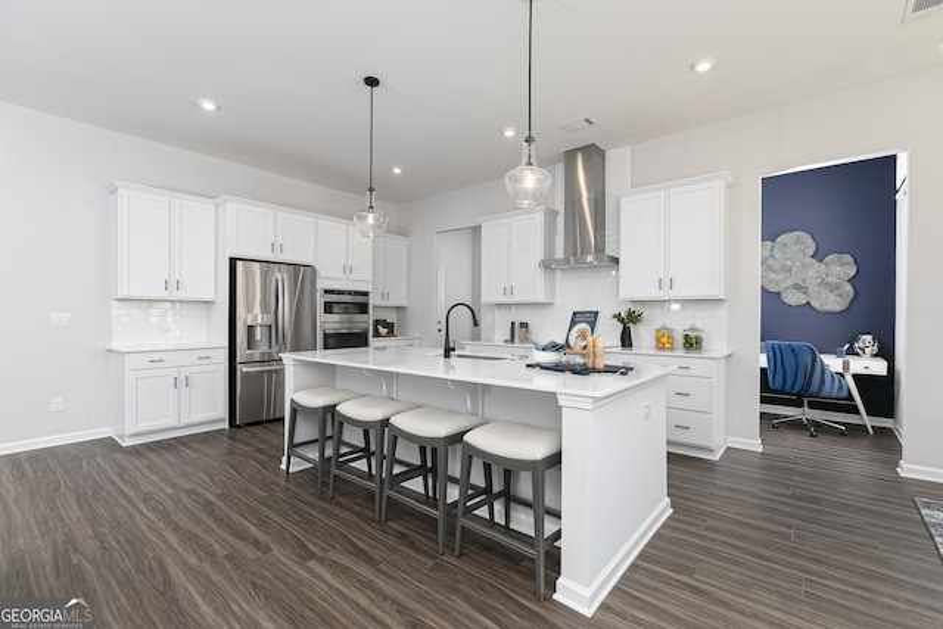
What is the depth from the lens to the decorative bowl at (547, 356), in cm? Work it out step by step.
Edges: (532, 356), (562, 358)
True size across the line of sight ≈ 18.4 cm
Size in pixels = √((562 - 532)² + (358 - 356)²) = 30 px
Focal length ≈ 430 px
Distance from the camera = focal length · true size / size in pixels = 430 · 18.4 / 30 = 263.7 cm
